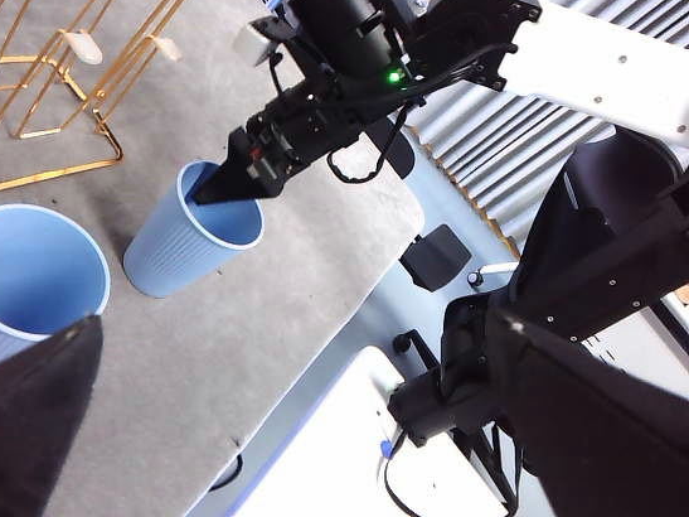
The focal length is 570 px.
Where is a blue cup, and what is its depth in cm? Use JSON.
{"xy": [187, 238], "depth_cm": 41.5}
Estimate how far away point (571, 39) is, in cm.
34.9
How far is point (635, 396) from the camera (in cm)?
9.0
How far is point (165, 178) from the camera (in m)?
0.583
